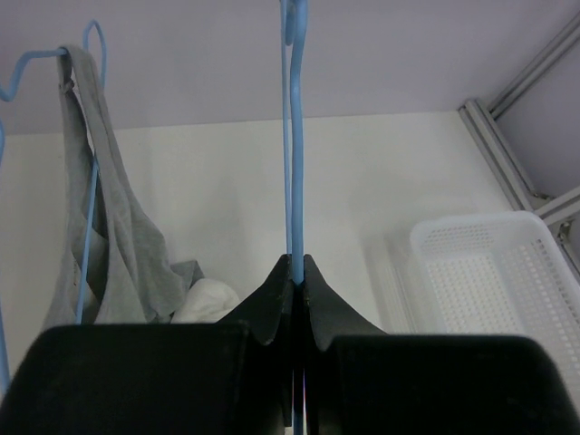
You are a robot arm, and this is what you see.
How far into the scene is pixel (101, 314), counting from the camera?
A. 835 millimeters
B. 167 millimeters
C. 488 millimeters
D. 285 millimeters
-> D
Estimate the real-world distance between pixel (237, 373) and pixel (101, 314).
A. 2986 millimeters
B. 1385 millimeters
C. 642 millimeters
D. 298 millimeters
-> D
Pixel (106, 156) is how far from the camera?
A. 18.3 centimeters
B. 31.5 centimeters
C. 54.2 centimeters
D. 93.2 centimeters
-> B
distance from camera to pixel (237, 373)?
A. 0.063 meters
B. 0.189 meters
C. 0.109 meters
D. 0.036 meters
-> D
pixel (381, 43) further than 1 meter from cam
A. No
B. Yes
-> A
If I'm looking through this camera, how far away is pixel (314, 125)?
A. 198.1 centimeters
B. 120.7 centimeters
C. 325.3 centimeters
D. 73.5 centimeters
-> D
